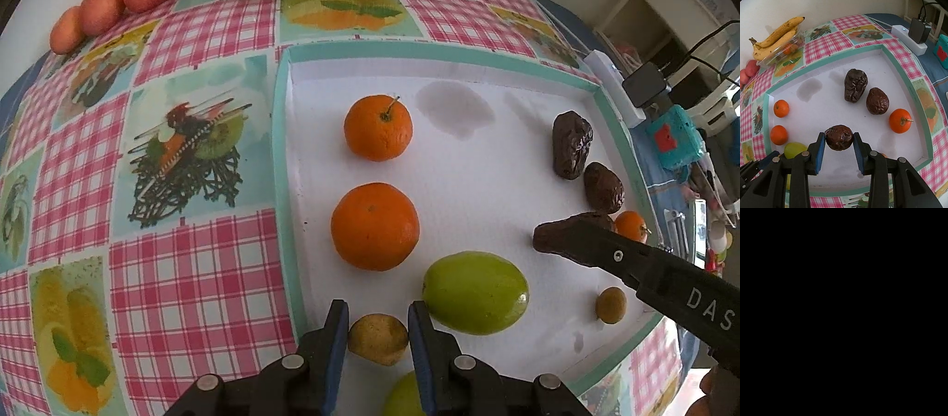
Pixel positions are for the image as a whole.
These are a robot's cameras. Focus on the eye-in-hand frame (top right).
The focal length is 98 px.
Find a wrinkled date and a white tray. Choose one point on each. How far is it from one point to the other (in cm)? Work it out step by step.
Wrinkled date: at (839, 138), depth: about 10.6 cm
White tray: at (881, 69), depth: about 16.7 cm
Gap across the image: about 13.8 cm
Depth gap = 16.7 - 10.6 = 6.1 cm
Total distance = sqrt(gap across the image^2 + depth gap^2) = sqrt(13.8^2 + 6.1^2) = 15.1 cm
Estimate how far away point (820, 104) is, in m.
0.18
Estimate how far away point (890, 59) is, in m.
0.15
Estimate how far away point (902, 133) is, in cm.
13.0
